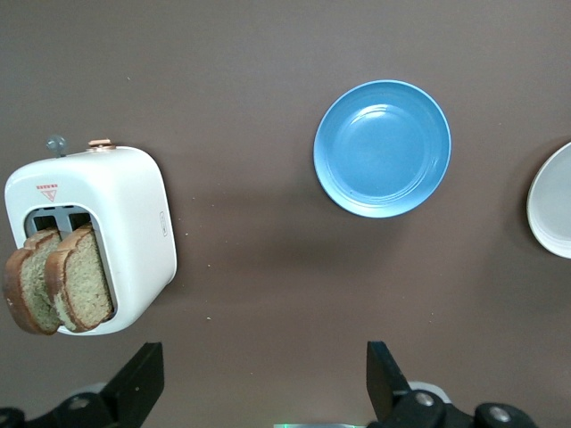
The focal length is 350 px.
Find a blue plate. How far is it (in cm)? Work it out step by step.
Position in the image: (384, 142)
Endpoints: (314, 148), (451, 148)
Apparent size = 451 - 314 = 137 px
Physical size ≈ 19.7 cm
Depth = focal length × physical size / apparent size = 350 × 19.7 / 137 = 50.3 cm
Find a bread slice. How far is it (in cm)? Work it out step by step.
Position in the image: (32, 311)
Endpoints: (31, 236), (31, 332)
Apparent size = 332 - 236 = 96 px
Physical size ≈ 10.1 cm
Depth = focal length × physical size / apparent size = 350 × 10.1 / 96 = 36.8 cm
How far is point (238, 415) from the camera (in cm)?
66.8
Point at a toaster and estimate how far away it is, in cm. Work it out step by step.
Position in the image: (110, 186)
Endpoints: (69, 155), (129, 325)
Apparent size = √((129 - 69)² + (325 - 155)²) = 180 px
Physical size ≈ 21.7 cm
Depth = focal length × physical size / apparent size = 350 × 21.7 / 180 = 42.2 cm
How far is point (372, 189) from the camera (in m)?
0.534
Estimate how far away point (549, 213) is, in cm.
53.0
